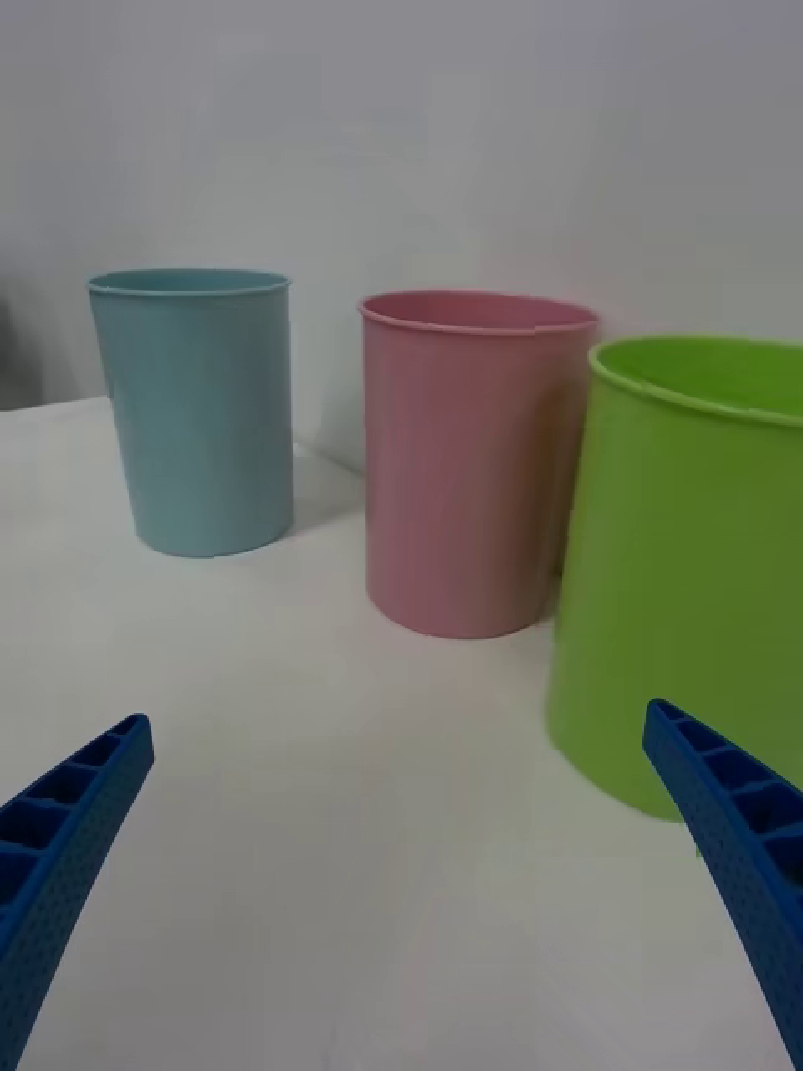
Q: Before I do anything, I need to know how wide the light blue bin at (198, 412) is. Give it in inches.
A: Close to 5.7 inches.
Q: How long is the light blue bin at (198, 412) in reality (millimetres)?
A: Around 269 millimetres long.
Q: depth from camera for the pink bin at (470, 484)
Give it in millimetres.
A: About 422 millimetres from the camera.
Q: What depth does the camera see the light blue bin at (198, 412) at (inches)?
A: 20.2 inches.
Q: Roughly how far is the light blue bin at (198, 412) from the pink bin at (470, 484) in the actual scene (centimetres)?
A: roughly 23.1 centimetres
